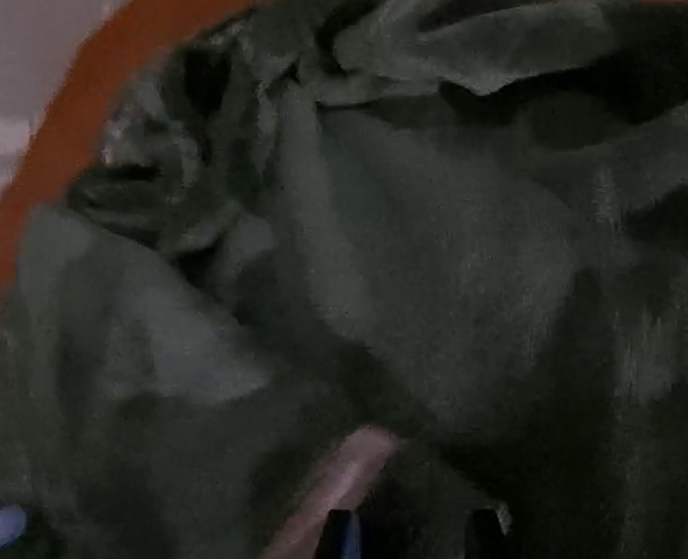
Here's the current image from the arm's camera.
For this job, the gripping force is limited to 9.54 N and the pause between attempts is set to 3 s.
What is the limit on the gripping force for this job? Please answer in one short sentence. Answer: The gripping force is limited to 9.54 N.
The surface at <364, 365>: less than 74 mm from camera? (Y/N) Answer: N.
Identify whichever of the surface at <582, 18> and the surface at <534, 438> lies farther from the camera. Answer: The surface at <582, 18>.
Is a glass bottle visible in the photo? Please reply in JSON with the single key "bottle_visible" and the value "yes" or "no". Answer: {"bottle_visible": "no"}
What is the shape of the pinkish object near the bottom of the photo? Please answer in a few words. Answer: Long and narrow
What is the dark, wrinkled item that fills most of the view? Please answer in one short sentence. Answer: It is a large piece of soft, dark green fabric.
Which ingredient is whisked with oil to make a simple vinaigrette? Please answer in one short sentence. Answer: Vinegar is whisked with oil to make a simple vinaigrette.
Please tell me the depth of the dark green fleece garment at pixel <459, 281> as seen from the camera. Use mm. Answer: Approx. 169 mm.
